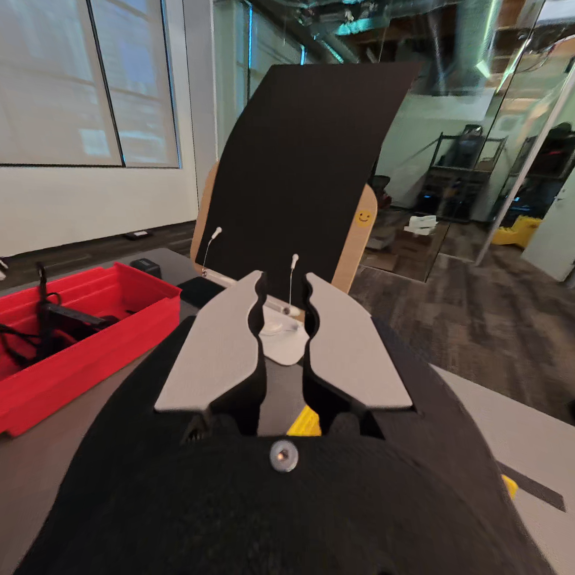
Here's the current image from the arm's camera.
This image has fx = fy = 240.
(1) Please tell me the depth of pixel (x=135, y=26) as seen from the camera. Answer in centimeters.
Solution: ~239.5 cm.
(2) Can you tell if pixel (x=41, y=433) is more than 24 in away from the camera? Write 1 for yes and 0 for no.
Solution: 0
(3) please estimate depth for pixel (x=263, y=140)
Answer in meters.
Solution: ~0.441 m.
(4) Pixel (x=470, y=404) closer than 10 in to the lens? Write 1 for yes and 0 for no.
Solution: 0
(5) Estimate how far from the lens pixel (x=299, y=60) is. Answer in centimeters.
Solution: ~451.1 cm.
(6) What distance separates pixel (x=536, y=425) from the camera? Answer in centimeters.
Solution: ~41.6 cm.
